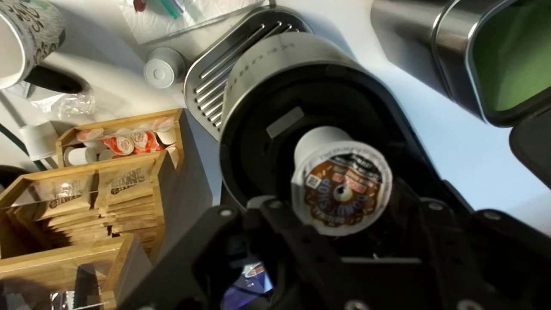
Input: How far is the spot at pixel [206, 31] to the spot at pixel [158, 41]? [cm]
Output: 6.6 centimetres.
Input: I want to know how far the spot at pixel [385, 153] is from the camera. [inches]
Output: 8.3 inches.
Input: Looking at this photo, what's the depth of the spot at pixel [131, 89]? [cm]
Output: 45.2 centimetres.
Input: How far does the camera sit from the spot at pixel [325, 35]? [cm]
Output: 44.6 centimetres.
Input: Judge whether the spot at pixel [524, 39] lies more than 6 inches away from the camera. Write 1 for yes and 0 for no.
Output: 1
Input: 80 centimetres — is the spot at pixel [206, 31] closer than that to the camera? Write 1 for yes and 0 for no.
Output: 1
